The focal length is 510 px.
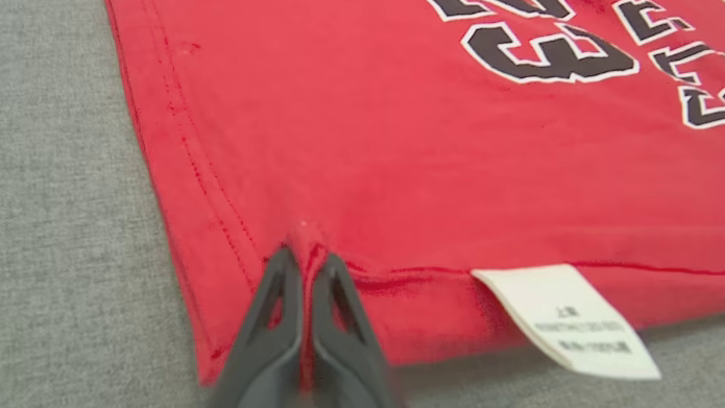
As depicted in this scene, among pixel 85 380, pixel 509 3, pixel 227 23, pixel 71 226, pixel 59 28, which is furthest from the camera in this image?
pixel 509 3

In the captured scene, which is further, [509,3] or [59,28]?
[509,3]

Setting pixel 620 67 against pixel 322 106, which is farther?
pixel 620 67

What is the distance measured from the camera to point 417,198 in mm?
168

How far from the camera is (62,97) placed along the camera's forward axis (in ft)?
0.520

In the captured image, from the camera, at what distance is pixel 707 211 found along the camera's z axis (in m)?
0.199

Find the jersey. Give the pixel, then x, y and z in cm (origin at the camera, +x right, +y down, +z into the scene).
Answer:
(458, 152), at (3.3, -1.8, 18.8)

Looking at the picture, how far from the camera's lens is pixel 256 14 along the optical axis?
0.215 meters

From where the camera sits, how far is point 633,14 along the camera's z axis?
29.3 centimetres

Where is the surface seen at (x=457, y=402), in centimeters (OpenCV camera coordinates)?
(2.4, 5.1, 13.2)

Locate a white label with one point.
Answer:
(569, 321)

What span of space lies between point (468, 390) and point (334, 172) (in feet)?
0.252

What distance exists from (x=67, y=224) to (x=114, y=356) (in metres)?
0.042

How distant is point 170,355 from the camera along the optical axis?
0.118 m

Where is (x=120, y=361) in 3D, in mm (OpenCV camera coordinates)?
(-58, 38, 113)

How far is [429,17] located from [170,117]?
0.439 ft

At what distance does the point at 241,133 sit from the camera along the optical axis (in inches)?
6.55

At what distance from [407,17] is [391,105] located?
6.4cm

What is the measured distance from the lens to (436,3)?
0.825ft
